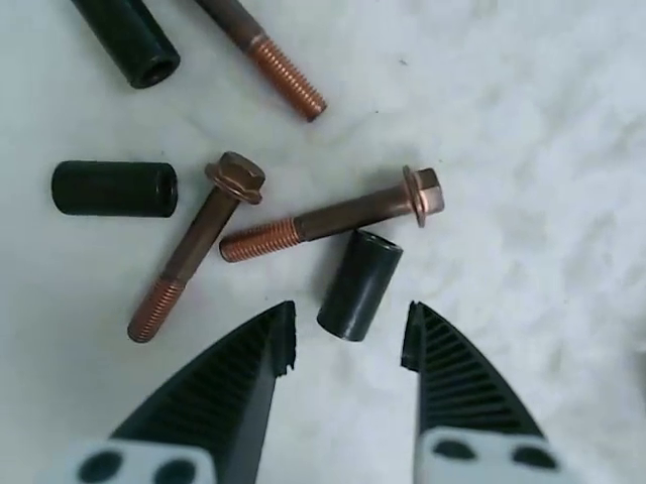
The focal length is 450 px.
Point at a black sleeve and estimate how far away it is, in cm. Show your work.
Pixel: (359, 277)
Opposite edges: (337, 335), (379, 237)
Apparent span = sqrt((379 - 337)**2 + (335 - 237)**2) = 107 px
Real span ~ 3.5 cm
Distance from the camera = focal length * real span / apparent span = 450 * 3.5 / 107 = 14.7 cm
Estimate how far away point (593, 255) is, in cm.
15.3
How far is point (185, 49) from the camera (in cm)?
14.6
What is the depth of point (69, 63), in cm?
14.9
